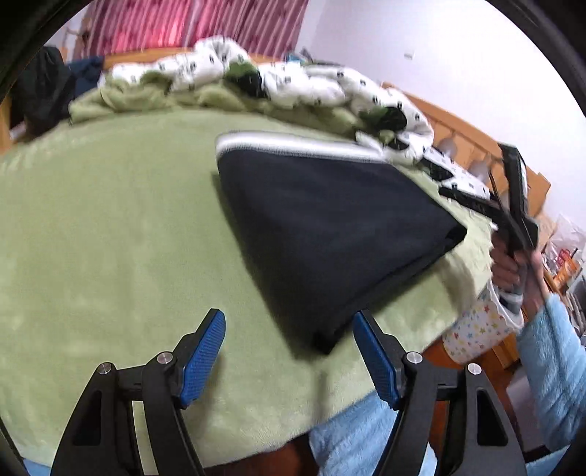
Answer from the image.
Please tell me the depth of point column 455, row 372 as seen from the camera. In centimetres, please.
Approximately 6.1 centimetres.
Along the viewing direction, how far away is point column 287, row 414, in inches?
Approximately 5.3 inches.
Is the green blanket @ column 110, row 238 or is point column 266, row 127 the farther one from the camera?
Point column 266, row 127.
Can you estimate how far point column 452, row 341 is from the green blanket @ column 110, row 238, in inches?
Approximately 40.5 inches.
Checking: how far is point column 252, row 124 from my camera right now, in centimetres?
Approximately 59.1 centimetres.
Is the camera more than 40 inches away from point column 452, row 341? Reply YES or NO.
NO.
